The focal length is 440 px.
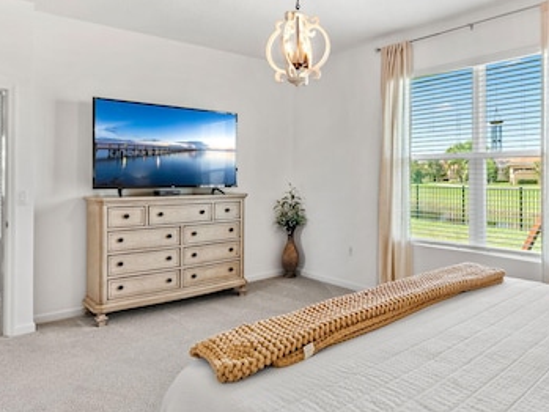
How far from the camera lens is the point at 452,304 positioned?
2.03 metres

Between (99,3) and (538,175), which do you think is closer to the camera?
(538,175)

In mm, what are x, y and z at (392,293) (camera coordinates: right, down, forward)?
(557, 403, 2023)

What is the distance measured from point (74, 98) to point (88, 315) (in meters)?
1.97

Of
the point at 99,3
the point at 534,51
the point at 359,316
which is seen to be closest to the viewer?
the point at 359,316

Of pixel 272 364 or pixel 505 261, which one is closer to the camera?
pixel 272 364

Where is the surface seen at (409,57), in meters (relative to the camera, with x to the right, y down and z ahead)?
(1.32, -1.44, 4.08)

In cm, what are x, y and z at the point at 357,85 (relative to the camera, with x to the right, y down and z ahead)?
(93, -132, 471)

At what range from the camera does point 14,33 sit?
385cm

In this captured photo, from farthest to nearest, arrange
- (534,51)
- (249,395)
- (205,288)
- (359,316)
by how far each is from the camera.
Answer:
(205,288), (534,51), (359,316), (249,395)

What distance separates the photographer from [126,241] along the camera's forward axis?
4.17 meters

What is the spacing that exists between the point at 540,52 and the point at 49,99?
13.6 feet

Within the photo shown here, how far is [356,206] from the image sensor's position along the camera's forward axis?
4.77m

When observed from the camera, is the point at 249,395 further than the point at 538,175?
No

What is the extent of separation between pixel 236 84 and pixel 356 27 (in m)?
1.66

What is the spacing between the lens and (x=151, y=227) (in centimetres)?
428

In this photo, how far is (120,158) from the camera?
432cm

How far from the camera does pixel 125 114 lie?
4.32 m

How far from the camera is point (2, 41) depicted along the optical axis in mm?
3813

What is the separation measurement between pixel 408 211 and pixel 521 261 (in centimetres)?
116

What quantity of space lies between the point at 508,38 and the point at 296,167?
294 centimetres

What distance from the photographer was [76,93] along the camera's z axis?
14.2ft

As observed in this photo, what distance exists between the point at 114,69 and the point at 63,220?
1482mm
